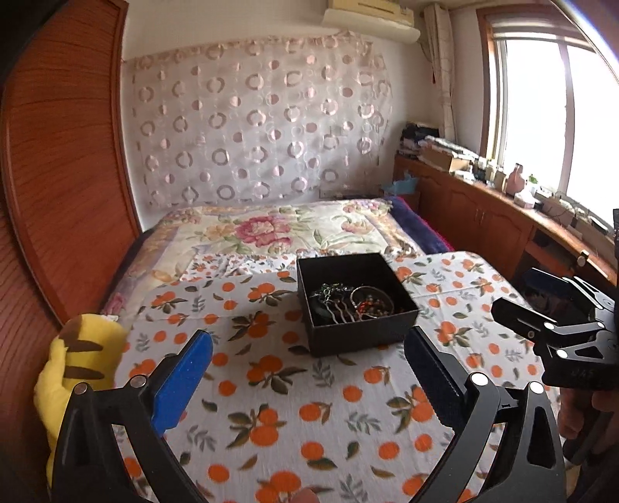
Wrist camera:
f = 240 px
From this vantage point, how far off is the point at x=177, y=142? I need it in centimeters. 158.1
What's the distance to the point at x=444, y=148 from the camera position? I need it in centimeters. 141.0
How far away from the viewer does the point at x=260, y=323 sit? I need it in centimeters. 30.7
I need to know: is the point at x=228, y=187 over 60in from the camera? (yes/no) yes
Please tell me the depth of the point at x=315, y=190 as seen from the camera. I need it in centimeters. 211.4
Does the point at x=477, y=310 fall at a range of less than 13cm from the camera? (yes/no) no
